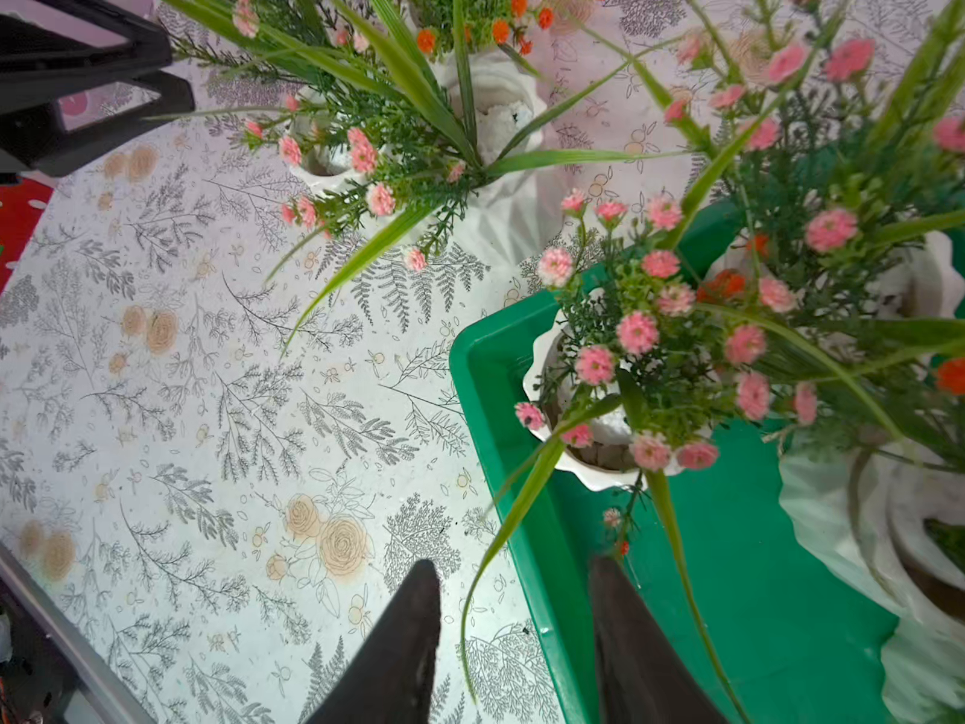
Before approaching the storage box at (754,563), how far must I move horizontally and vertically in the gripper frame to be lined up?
13.3 centimeters to the right and 10.9 centimeters down
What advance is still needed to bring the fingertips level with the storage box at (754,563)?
9.2 centimeters
